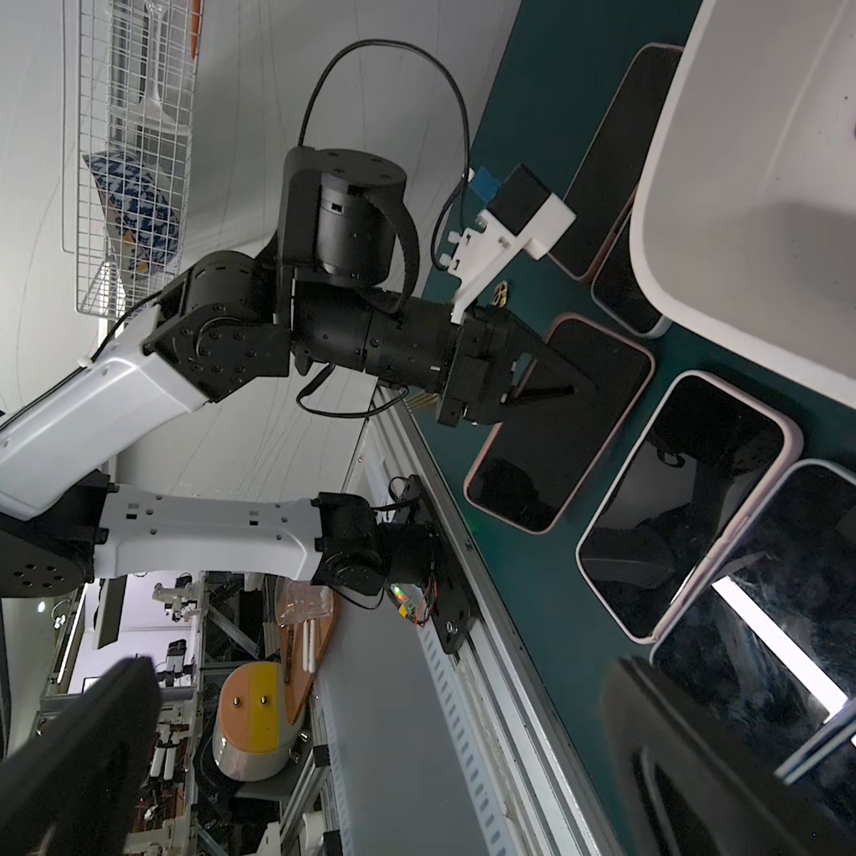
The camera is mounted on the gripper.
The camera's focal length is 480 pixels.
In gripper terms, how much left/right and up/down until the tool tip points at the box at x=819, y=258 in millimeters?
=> Roughly 220 millimeters right and 48 millimeters up.
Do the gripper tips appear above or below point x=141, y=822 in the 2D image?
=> In the 2D image, the gripper tips are above point x=141, y=822.
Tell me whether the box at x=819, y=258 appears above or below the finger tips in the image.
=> The box at x=819, y=258 appears above the finger tips in the image.
